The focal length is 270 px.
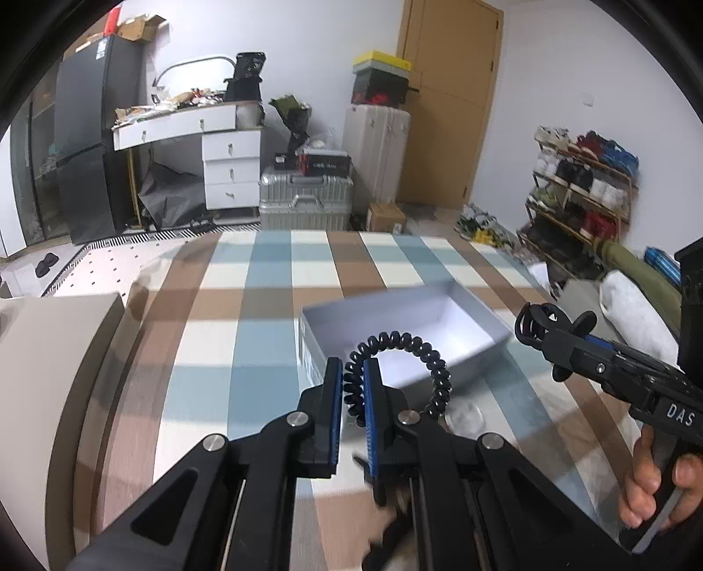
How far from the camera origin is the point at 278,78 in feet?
4.237

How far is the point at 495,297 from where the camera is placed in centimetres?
39.4

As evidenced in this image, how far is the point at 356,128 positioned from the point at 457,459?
1.674m

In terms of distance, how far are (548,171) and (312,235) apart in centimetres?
145.5

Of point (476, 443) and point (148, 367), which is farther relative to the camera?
point (148, 367)

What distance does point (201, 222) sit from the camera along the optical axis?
140.1cm

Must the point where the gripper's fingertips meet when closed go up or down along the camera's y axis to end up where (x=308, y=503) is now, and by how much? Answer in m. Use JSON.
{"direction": "down", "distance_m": 0.108}

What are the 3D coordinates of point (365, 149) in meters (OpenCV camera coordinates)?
(0.079, -0.837, 1.342)

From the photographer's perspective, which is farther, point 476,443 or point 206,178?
point 206,178

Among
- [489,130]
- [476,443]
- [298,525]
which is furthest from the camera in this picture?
[489,130]

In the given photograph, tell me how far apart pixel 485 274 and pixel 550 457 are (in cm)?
34.2

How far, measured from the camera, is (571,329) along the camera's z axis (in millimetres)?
117

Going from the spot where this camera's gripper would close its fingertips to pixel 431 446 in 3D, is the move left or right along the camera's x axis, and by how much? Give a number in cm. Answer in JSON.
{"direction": "right", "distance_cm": 2.3}

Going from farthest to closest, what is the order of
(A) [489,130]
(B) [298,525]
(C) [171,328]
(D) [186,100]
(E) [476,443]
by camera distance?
(A) [489,130], (D) [186,100], (C) [171,328], (B) [298,525], (E) [476,443]

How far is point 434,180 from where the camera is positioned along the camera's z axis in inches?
80.89

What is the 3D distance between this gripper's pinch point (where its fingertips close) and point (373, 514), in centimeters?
11.9

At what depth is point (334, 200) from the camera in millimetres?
1306

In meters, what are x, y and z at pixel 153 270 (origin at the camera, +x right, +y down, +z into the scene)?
(-0.289, -0.043, 0.316)

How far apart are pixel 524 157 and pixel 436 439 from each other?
221.0 centimetres

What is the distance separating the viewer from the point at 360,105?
1.261m

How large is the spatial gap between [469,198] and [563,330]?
2491mm

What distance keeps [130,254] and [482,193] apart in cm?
263.2

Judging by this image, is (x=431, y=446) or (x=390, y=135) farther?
(x=390, y=135)

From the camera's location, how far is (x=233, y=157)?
1235 millimetres

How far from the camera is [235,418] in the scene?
0.631ft

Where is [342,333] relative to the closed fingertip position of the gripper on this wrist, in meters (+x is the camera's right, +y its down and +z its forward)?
(-0.008, -0.004, 0.116)

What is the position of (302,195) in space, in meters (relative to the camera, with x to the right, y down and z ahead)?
(-0.244, -0.514, 1.248)
